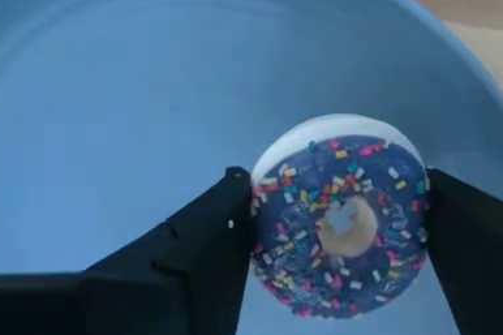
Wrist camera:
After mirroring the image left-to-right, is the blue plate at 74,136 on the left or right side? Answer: right
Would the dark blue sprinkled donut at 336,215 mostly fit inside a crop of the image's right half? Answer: yes
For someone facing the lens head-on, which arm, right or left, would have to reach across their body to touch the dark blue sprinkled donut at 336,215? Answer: right
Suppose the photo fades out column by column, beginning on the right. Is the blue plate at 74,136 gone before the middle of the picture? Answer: no
